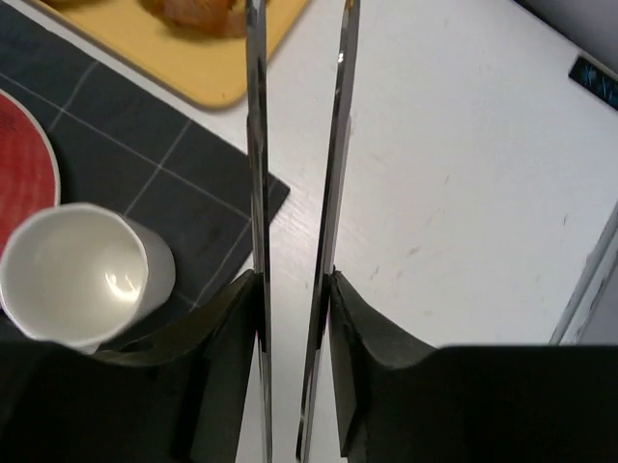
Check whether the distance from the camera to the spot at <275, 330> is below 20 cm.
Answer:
no
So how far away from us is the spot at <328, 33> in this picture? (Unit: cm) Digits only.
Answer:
37.0
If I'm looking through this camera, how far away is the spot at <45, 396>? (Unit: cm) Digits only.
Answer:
3.6
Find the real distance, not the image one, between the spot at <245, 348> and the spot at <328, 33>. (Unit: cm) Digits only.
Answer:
34.4
